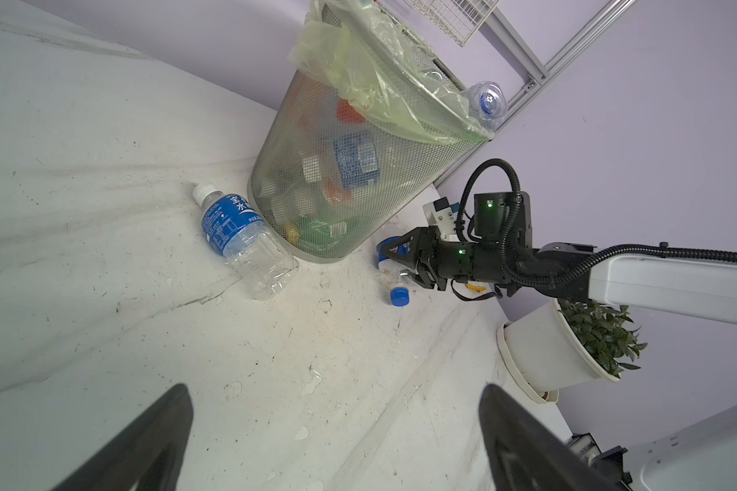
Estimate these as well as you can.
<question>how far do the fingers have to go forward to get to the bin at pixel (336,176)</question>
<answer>291 millimeters</answer>
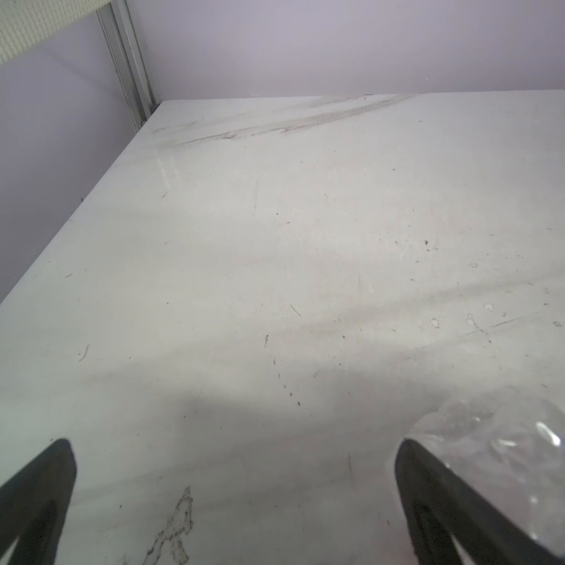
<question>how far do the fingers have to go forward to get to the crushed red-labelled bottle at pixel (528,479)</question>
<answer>20 millimeters</answer>
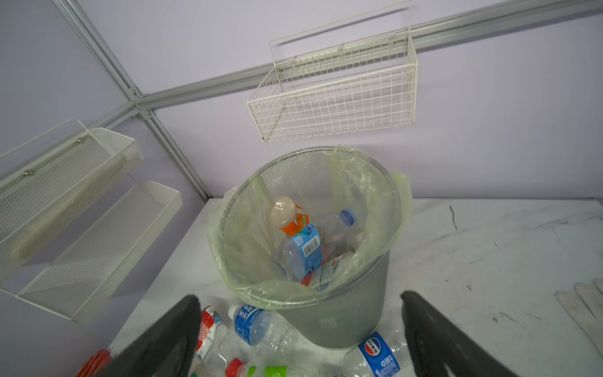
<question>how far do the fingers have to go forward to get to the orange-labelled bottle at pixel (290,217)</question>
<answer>263 millimeters</answer>
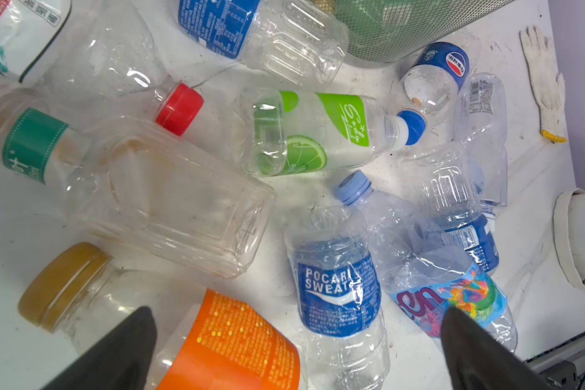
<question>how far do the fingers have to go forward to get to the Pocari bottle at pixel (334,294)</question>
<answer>71 millimeters</answer>
